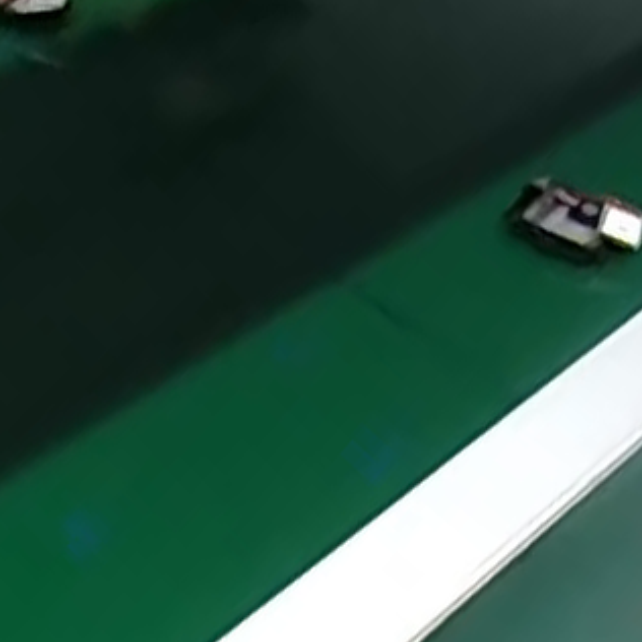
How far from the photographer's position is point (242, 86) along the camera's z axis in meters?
1.472

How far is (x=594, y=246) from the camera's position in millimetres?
612

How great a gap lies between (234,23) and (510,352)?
80.7cm

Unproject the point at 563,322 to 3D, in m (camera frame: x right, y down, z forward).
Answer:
(0.112, 0.000, 0.662)

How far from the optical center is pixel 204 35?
1.428 m

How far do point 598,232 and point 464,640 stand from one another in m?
0.228

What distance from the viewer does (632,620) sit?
18.44 inches

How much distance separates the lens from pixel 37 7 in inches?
27.02

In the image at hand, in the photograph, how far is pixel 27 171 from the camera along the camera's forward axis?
1.200 meters

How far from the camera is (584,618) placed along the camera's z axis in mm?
466

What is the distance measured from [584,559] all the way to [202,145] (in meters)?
1.107

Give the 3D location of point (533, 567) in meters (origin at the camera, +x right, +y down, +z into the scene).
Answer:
(0.070, 0.082, 0.480)

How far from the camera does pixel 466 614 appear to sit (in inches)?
17.98

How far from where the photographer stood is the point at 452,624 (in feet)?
1.485

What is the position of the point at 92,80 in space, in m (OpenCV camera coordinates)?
(-0.243, -0.257, 1.478)
